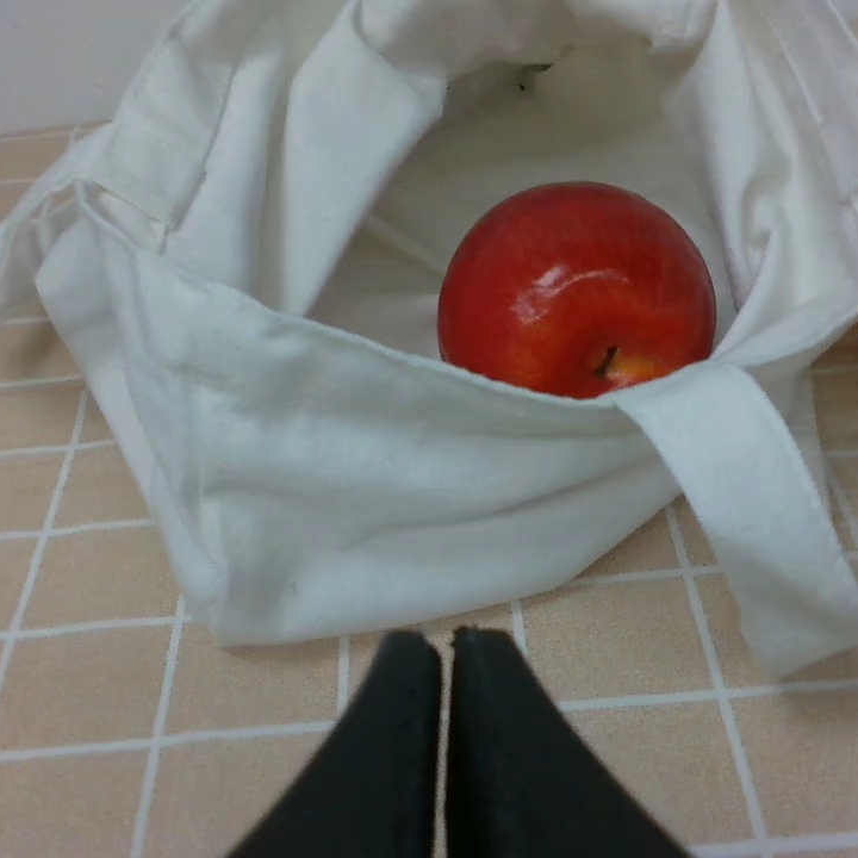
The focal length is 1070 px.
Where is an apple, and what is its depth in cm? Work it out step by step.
Location: (574, 288)
Edges: (441, 290), (712, 290)
Size in the image = 712 - 441 = 271 px
Physical size ≈ 7.5 cm
Distance = focal length * physical size / size in the image = 1070 * 7.5 / 271 = 29.6 cm
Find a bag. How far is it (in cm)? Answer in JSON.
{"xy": [323, 465], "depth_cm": 23.2}
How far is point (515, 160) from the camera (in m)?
0.418
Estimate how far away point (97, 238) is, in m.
0.245
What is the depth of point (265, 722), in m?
0.268
